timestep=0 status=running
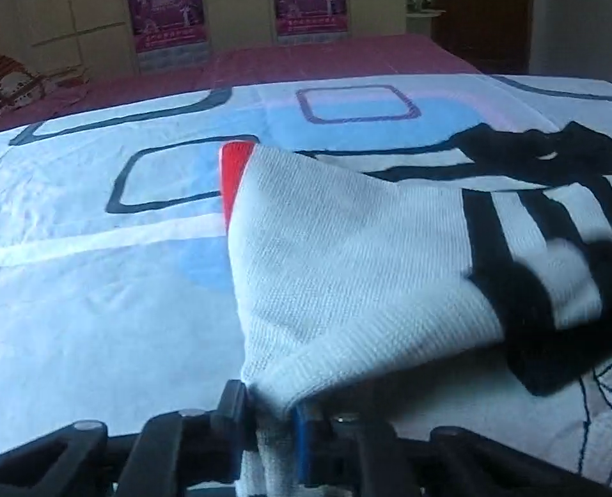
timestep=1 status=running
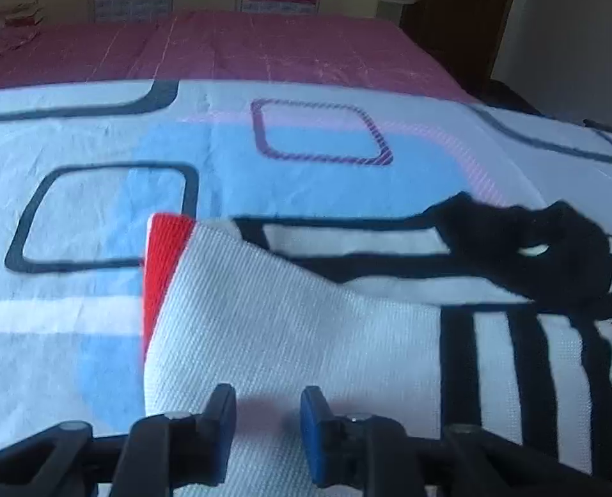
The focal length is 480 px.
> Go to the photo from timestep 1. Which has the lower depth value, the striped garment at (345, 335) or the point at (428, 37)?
the striped garment at (345, 335)
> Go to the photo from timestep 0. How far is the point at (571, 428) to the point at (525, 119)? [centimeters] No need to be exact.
Looks like 34 centimeters.
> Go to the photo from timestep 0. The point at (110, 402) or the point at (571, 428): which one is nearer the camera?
The point at (571, 428) is nearer the lens.
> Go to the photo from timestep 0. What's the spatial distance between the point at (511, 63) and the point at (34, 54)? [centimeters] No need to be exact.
Around 319 centimeters, point to point.
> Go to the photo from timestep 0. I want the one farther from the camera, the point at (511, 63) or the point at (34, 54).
The more distant is the point at (511, 63).
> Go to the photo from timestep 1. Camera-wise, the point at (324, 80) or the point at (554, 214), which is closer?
The closer one is the point at (554, 214).
